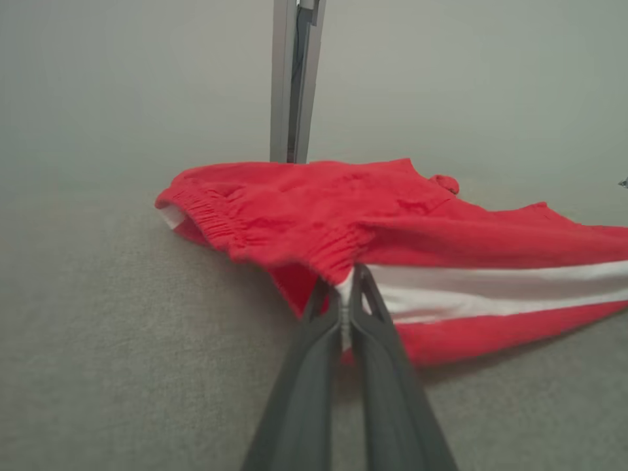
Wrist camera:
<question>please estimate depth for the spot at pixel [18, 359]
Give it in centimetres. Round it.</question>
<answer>15 centimetres</answer>
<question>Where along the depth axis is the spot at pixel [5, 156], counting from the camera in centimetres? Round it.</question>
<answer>50 centimetres</answer>
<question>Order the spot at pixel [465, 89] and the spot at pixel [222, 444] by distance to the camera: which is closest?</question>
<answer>the spot at pixel [222, 444]</answer>
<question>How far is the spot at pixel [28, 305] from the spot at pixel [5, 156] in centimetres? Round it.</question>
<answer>46 centimetres</answer>
